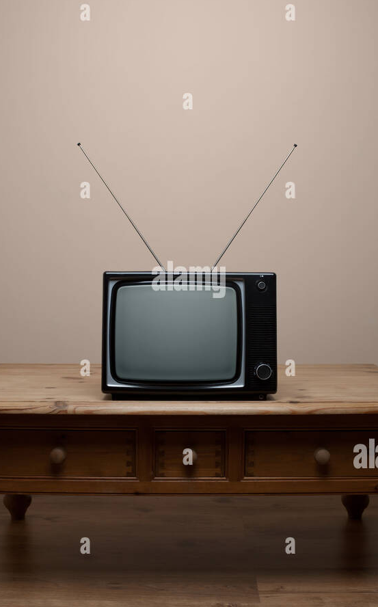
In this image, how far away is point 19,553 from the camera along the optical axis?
1906 millimetres

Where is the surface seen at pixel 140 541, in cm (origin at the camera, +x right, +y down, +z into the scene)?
(-14, 71, 201)

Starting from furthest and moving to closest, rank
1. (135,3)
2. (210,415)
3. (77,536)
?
(135,3), (77,536), (210,415)

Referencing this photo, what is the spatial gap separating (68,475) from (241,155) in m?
1.50

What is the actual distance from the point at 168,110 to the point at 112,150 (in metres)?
0.26

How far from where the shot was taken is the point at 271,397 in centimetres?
166

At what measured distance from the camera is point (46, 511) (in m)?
2.28

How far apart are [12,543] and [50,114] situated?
1571 mm

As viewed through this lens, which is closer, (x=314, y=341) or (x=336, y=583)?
(x=336, y=583)

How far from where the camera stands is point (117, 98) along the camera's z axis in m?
2.62

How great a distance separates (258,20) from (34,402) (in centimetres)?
180

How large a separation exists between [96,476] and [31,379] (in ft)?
1.30

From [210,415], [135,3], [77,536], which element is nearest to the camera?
[210,415]

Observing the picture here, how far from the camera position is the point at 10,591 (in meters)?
1.67

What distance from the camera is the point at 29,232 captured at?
265 centimetres

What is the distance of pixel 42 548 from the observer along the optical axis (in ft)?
6.39

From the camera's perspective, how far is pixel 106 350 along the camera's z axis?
5.36ft

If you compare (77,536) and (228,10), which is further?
(228,10)

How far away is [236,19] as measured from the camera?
2.62 m

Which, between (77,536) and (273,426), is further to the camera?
(77,536)

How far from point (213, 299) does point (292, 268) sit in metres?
1.08

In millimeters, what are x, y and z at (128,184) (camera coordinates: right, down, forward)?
(-236, -462, 2631)

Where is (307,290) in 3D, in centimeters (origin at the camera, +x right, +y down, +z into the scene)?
(47, -5, 267)
